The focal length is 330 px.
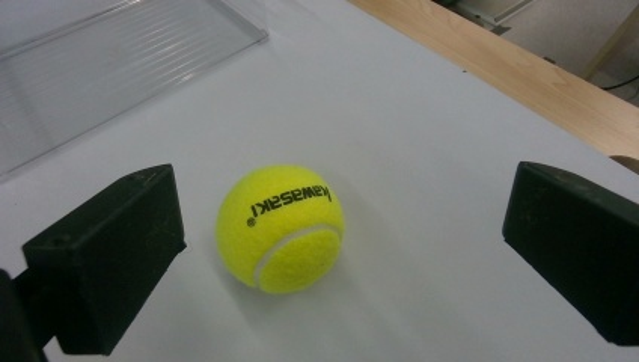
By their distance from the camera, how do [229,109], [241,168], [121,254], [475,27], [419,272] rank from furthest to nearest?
[475,27], [229,109], [241,168], [419,272], [121,254]

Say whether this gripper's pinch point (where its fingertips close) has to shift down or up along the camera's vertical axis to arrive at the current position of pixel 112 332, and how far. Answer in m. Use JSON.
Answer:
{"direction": "down", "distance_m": 0.022}

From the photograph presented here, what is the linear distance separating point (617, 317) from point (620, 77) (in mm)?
1754

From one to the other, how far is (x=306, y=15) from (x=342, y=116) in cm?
14.3

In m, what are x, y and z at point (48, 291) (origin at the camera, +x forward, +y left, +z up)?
(0.055, 0.045, -0.019)

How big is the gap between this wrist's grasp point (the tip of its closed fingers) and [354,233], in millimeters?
103

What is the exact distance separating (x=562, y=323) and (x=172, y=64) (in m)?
0.348

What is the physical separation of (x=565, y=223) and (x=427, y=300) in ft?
0.432

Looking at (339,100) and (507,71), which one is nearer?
(339,100)

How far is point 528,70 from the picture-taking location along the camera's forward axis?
324 mm

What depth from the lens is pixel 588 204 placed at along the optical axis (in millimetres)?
66

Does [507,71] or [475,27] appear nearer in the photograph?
[507,71]

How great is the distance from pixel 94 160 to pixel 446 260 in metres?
0.257

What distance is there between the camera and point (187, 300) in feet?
0.620

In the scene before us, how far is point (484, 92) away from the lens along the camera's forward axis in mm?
277

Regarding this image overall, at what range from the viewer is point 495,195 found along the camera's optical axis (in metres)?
0.224

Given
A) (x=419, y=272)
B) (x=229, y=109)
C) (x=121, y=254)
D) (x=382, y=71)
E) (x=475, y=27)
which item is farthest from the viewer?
(x=475, y=27)

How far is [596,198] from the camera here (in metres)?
0.067

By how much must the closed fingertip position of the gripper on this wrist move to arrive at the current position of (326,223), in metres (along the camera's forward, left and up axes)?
(0.044, 0.005, -0.014)

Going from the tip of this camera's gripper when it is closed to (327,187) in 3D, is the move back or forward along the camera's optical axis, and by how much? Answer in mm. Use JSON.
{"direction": "forward", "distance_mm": 59}

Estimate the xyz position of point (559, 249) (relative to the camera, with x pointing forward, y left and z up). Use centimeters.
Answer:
(7.2, -5.4, -1.5)

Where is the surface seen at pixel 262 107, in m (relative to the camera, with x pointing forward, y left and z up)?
(0.269, 0.046, 0.060)

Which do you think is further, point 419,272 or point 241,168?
point 241,168

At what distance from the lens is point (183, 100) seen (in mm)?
274

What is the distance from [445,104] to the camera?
0.270m

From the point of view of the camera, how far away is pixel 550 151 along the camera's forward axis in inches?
9.53
